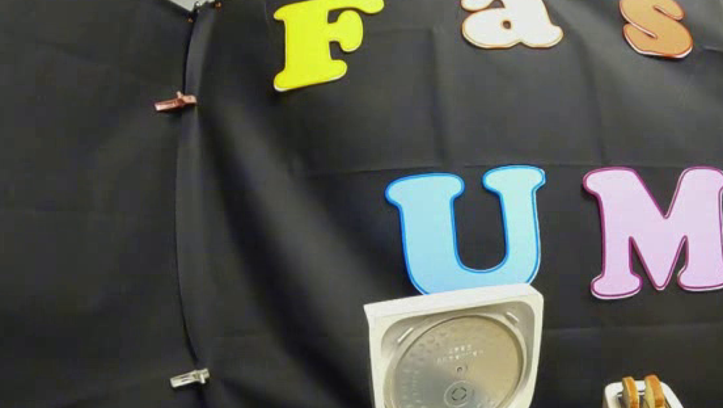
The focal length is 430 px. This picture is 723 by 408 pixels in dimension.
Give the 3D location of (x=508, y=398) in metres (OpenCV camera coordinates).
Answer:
(0.214, 0.312, 0.516)

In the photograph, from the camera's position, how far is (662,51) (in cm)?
76.2

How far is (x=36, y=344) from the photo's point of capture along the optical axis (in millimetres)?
512

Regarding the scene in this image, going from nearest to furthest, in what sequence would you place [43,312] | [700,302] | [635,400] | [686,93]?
1. [635,400]
2. [43,312]
3. [700,302]
4. [686,93]

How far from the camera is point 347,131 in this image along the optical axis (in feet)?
3.06

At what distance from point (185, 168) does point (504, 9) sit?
2.910ft

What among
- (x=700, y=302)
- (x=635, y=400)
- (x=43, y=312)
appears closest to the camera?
(x=635, y=400)

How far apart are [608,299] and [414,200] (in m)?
0.47

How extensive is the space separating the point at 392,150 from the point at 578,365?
2.156ft

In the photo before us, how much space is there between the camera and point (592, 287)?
2.457 feet

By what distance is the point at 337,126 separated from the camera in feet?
3.08

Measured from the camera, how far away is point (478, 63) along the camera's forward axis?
0.89 metres

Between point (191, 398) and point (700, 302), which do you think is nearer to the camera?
point (700, 302)

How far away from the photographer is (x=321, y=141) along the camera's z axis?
0.94 m

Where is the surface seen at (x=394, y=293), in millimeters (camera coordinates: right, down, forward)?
(70, 214, 867)

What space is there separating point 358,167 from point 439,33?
1.375 ft

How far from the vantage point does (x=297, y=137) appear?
3.139 feet

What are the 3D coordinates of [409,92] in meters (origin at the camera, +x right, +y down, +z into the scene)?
(0.101, -0.289, 0.916)

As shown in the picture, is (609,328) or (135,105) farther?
(135,105)

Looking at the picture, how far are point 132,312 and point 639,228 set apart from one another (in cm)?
106.2

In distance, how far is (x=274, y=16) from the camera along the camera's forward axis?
1.02 meters

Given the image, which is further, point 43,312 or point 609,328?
point 609,328

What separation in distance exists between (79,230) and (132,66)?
476mm
